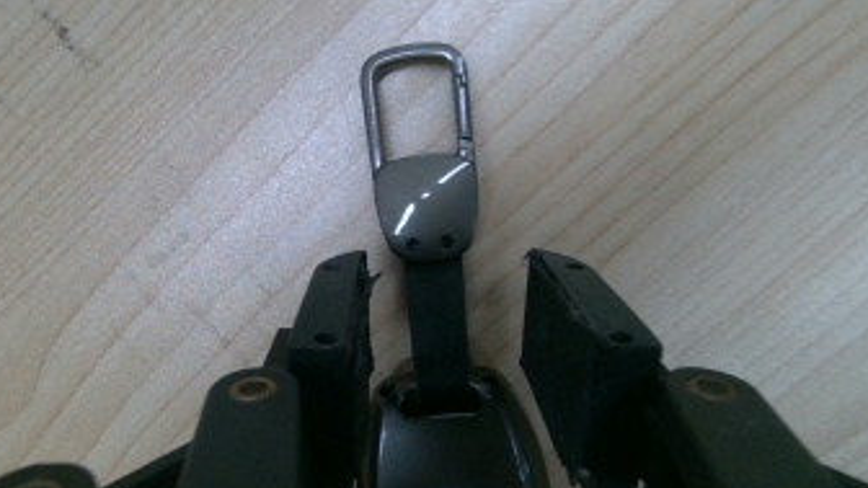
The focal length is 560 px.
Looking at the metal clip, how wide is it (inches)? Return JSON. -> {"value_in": 0.8}
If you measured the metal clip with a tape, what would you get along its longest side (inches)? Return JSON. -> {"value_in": 1.7}
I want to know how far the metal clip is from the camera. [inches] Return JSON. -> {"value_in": 4.4}
